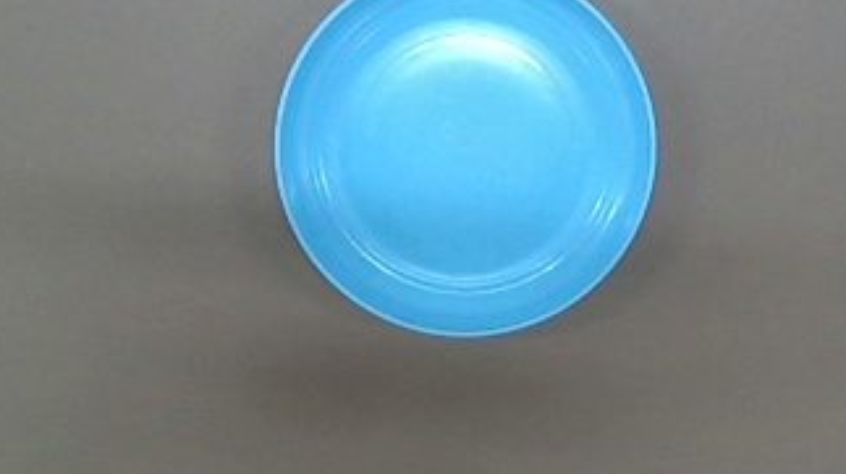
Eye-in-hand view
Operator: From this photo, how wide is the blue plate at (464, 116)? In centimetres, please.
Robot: 19.6
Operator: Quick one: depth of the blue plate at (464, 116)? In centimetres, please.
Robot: 54.0
